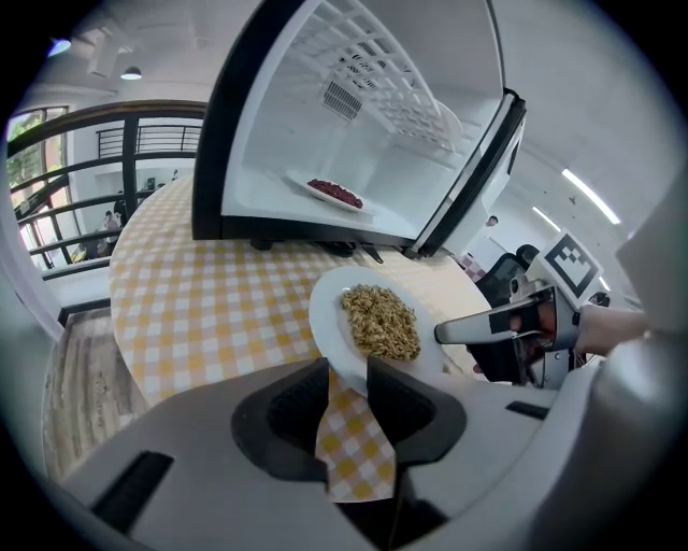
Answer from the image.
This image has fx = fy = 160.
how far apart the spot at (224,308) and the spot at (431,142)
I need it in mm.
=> 477 mm or so.
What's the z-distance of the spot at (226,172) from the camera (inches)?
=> About 3.2 in.
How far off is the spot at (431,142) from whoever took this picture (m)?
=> 0.282 m or so.
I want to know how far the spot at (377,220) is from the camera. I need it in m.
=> 0.290 m.
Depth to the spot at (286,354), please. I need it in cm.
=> Approximately 11.2 cm.
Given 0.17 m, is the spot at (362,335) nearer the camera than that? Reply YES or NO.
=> YES.
